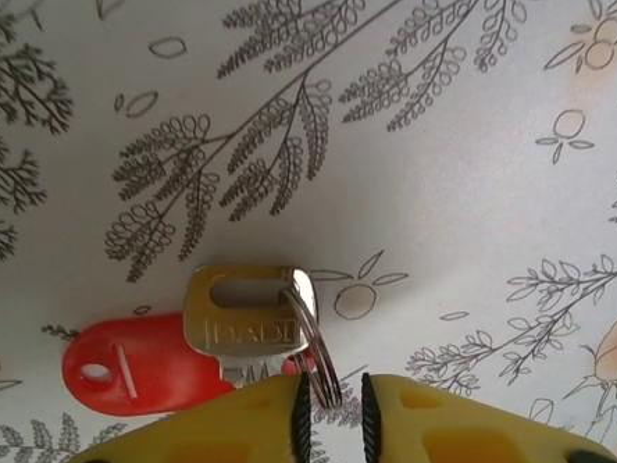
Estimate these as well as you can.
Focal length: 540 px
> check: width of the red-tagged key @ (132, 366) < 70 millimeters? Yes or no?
yes
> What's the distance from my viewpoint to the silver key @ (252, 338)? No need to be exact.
roughly 10 centimeters
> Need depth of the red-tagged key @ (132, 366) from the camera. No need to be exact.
roughly 10 centimeters
